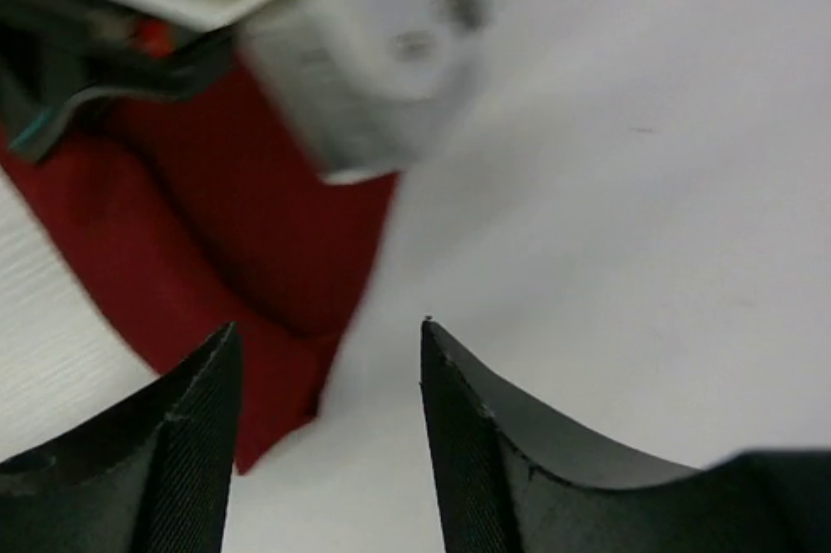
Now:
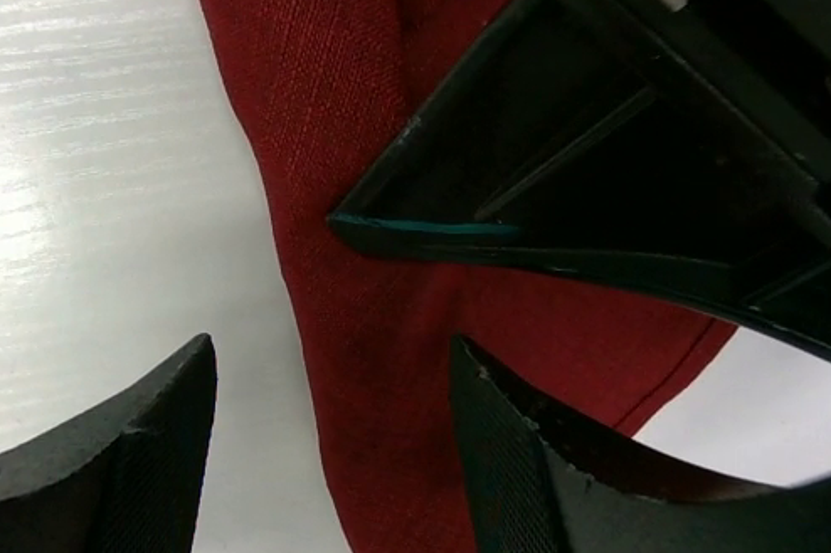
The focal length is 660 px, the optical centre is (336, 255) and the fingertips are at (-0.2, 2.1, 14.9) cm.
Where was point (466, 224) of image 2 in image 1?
[37, 117]
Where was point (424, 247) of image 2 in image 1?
[43, 141]
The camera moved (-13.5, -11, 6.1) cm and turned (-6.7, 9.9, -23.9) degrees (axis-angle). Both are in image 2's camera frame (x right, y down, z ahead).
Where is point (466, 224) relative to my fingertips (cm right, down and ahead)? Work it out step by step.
Same point in image 1: (37, 117)
Lens distortion: small
Without the rotation = (37, 117) rotated by (6.7, -9.9, 23.9) degrees = (-14, -133)
Shift in x = -14 - 466 = -480 px
Pixels from centre = -14 - 336 = -350 px
Depth = (focal length * move right - pixels from centre * move ahead) / shift = (660 * (-13.5) - (-350) * 6.1) / (-480) = (-8910 - (-2135)) / (-480) = -6775 / (-480) = 14.1 cm
Right of the camera = (x - centre x) * depth / focal length = (466 - 336) * 14.1 / 660 = 2.8 cm
Down from the camera = (y - centre y) * depth / focal length = (224 - 255) * 14.1 / 660 = -0.7 cm
Offset = (right, down, depth) - fingertips = (2.8, -0.7, 14.1) - (-0.2, 2.1, 14.9) = (3.0, -2.8, -0.8) cm
Between the fingers? no
